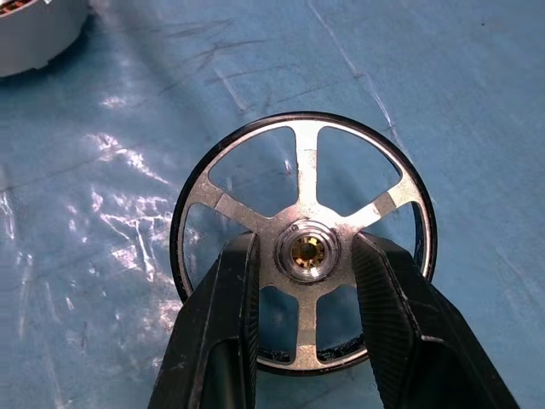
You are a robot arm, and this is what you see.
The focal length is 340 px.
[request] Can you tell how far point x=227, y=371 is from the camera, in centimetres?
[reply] 6cm
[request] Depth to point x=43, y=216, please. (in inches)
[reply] 5in
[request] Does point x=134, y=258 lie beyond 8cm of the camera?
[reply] Yes
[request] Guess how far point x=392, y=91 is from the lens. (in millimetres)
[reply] 178mm
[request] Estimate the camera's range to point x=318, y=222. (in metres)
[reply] 0.10m
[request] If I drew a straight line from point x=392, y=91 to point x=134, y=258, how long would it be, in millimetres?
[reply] 150mm
